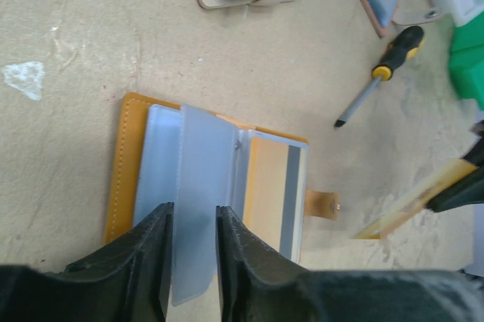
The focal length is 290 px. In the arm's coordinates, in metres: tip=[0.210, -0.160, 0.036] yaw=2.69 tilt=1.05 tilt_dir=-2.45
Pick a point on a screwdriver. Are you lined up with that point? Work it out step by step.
Screwdriver: at (405, 45)
Going straight down, the gripper lands at: (185, 209)
Error right in the image ≈ 0.276 m
Error up in the image ≈ 0.171 m
Image right, in the arm's axes = (cos(yaw), sin(yaw)) = (cos(2.69), sin(2.69)) = (-0.900, 0.436)
Image up, in the arm's axes = (-sin(yaw), cos(yaw)) = (-0.436, -0.900)
Move = error right × image right + error up × image up = 0.276 × (-0.900, 0.436) + 0.171 × (-0.436, -0.900) = (-0.323, -0.034) m
New position = tip + move = (0.210, -0.160) + (-0.323, -0.034) = (-0.113, -0.194) m
Distance to move = √((-0.323)² + (-0.034)²) = 0.325 m
Lined up (within 0.02 m)? 0.325 ≥ 0.02, so no
